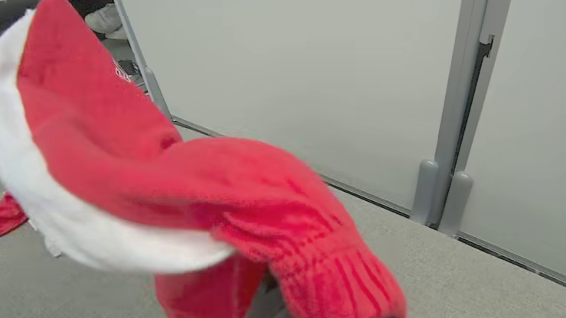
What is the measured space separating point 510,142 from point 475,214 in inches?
7.61

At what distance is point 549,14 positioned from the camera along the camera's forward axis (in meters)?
0.509

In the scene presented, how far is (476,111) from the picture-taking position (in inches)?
25.46

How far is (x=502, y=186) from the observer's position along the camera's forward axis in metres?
0.687

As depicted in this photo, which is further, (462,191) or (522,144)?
(462,191)

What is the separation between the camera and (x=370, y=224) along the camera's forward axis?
19.23 inches

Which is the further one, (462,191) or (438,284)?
(462,191)

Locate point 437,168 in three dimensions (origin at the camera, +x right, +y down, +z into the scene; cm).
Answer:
(31.4, 1.9, 75.7)

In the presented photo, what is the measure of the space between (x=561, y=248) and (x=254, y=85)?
0.775 meters

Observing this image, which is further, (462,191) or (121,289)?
(462,191)

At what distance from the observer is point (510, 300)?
0.378m

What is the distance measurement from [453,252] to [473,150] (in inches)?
12.52

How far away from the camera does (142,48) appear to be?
4.086 ft

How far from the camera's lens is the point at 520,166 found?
0.642m

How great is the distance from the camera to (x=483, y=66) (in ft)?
1.979

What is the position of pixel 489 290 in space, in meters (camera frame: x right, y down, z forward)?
(0.227, 0.144, 0.389)

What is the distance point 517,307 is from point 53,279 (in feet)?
1.771
